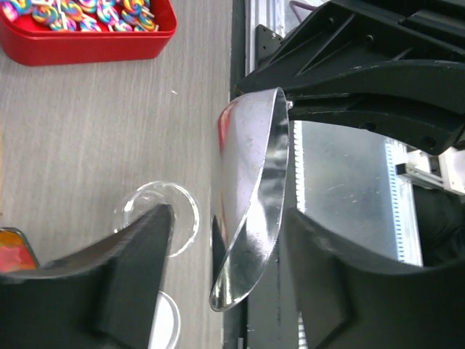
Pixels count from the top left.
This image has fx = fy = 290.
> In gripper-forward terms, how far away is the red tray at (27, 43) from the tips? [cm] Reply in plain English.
In the gripper's forward direction, the gap from the tips to the red tray at (27, 43) measures 18.9 cm.
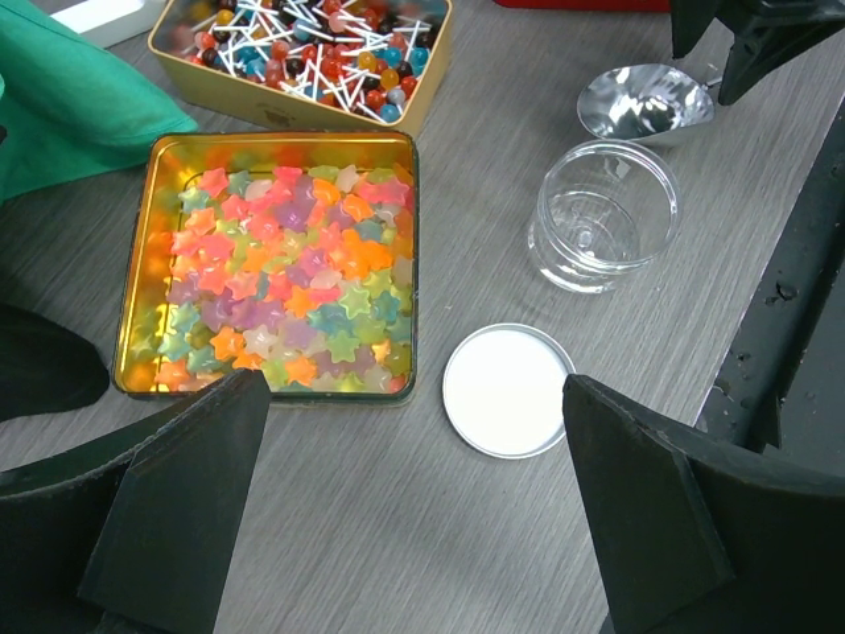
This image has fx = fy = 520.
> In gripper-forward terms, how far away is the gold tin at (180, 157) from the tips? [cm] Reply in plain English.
In the gripper's forward direction, the gap from the tips to the gold tin at (180, 157) measures 22.5 cm.
